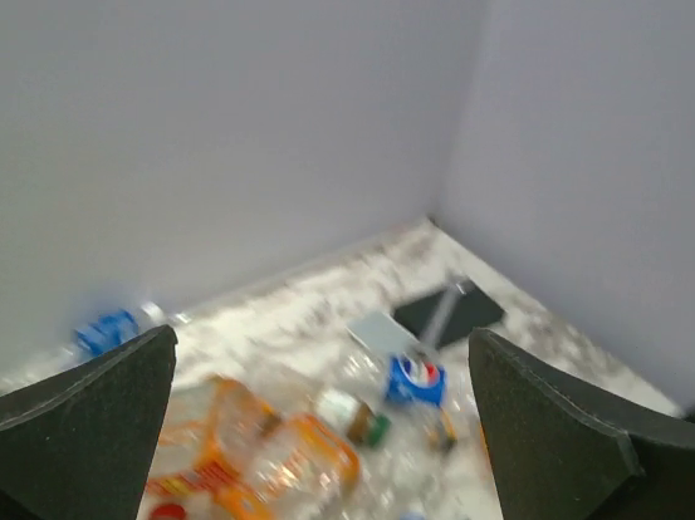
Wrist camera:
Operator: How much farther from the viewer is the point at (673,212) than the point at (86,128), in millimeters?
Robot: About 137 mm further away.
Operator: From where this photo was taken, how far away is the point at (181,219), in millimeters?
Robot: 673 mm from the camera.
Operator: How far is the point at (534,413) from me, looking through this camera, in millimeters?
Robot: I'd estimate 99 mm.
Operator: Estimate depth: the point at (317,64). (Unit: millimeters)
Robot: 668 mm or so.
